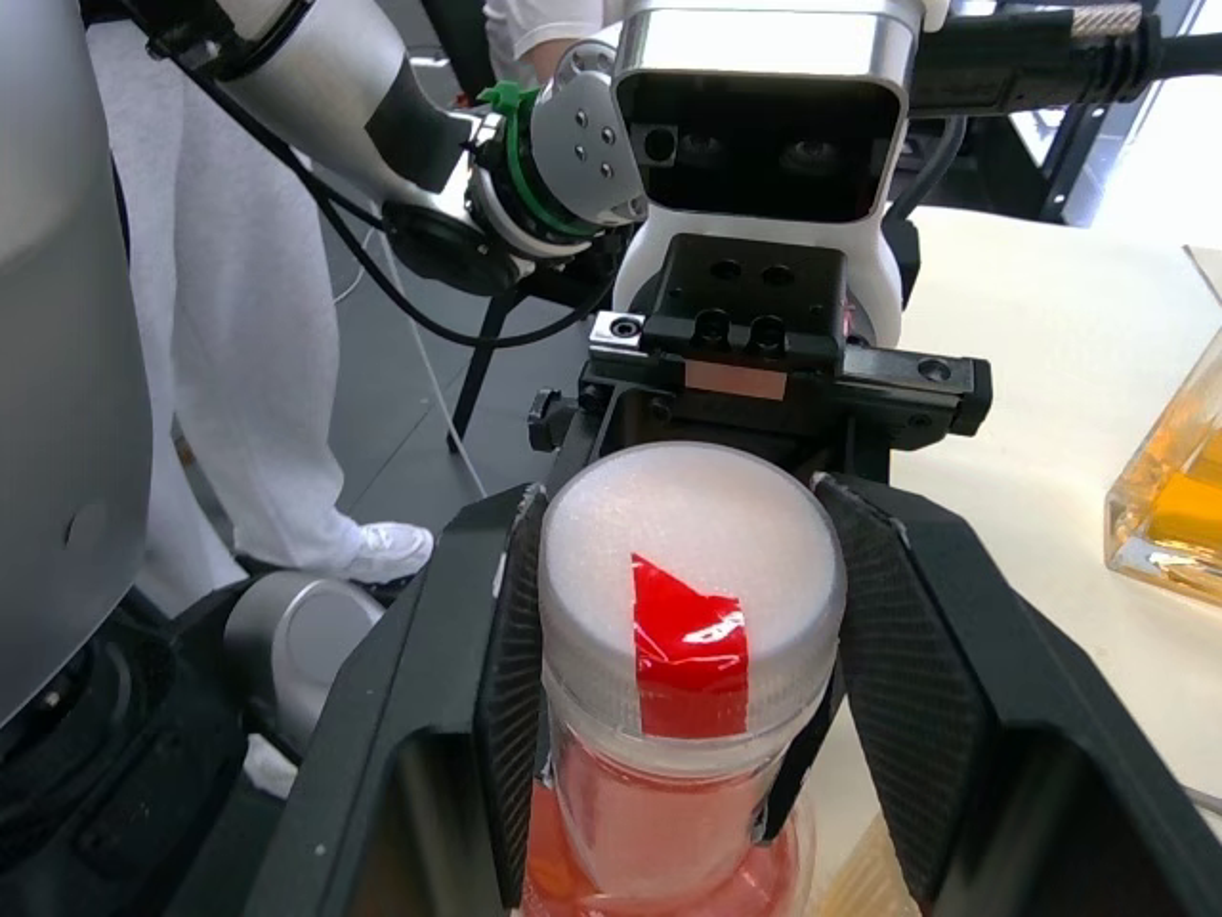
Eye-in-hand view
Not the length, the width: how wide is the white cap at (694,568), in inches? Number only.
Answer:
1.3
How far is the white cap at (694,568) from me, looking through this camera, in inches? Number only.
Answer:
3.3
